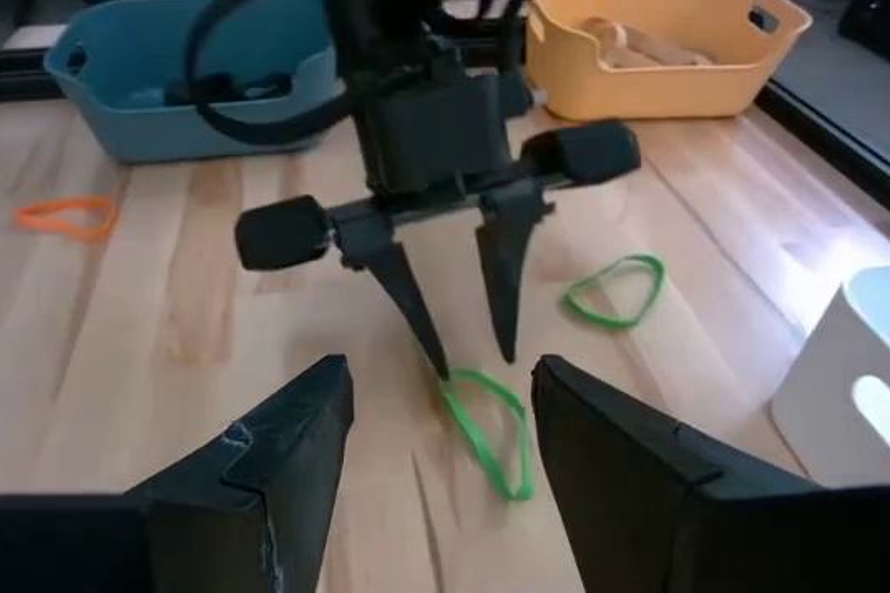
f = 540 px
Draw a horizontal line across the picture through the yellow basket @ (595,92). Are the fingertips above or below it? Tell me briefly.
In the picture, the fingertips are below the yellow basket @ (595,92).

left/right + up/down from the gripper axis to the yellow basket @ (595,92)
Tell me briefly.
The gripper should go 14.6 centimeters right and 5.2 centimeters up.

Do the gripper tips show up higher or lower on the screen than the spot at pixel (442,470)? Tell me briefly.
The gripper tips are higher in the image.

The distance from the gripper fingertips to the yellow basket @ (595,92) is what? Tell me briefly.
roughly 39.6 centimeters

